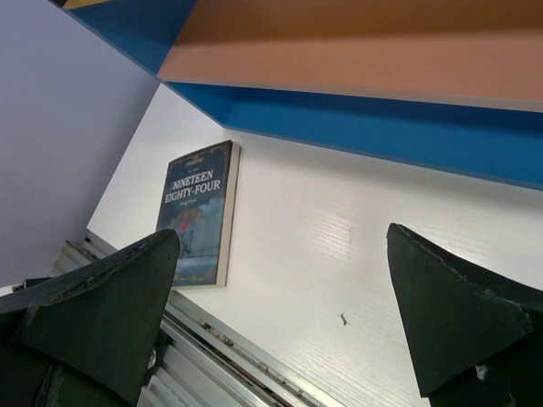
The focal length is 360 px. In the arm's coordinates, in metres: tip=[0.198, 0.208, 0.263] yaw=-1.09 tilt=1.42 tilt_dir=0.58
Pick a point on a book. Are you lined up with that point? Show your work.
Book: at (197, 209)
Going straight down, the gripper lands at: (432, 321)
Offset right in the image ≈ -0.285 m
Offset up in the image ≈ 0.176 m
Image right, in the arm's axes = (cos(yaw), sin(yaw)) = (cos(-1.09), sin(-1.09)) = (0.462, -0.887)
Image up, in the arm's axes = (-sin(yaw), cos(yaw)) = (0.887, 0.462)
Move = offset right × image right + offset up × image up = -0.285 × (0.462, -0.887) + 0.176 × (0.887, 0.462) = (0.024, 0.334) m
New position = tip + move = (0.198, 0.208) + (0.024, 0.334) = (0.222, 0.542) m
Length of the move = √(0.024² + 0.334²) = 0.335 m
Lined up (within 0.02 m)? 0.335 ≥ 0.02, so no
